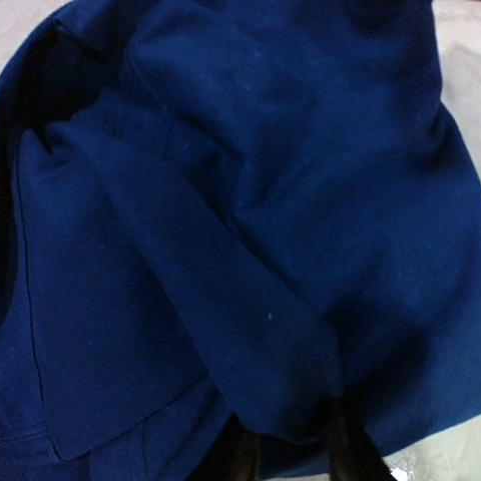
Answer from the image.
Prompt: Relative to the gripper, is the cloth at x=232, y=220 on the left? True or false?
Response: True.

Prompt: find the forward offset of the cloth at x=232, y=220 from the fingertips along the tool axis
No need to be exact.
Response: Around 0.05 m to go.

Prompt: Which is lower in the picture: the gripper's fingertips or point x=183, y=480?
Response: Point x=183, y=480 is lower in the picture.

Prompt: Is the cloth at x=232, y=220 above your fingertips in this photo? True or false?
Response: True.

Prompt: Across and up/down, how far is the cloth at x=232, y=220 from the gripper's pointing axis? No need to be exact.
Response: You'd move 0.02 m to the left and 0.04 m up.

